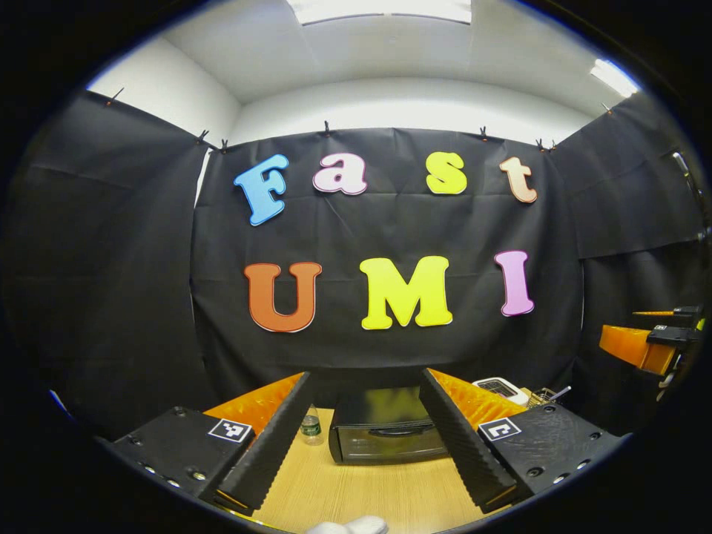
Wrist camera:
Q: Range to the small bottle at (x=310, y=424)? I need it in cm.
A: approximately 47.7 centimetres
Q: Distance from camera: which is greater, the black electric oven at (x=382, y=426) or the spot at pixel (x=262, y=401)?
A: the black electric oven at (x=382, y=426)
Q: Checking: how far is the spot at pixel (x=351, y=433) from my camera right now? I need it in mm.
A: approximately 356 millimetres
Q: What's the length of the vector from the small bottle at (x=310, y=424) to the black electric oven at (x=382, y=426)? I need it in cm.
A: approximately 23.2 centimetres
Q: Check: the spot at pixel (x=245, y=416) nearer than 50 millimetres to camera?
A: no
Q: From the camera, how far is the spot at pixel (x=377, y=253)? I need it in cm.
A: approximately 85.7 centimetres
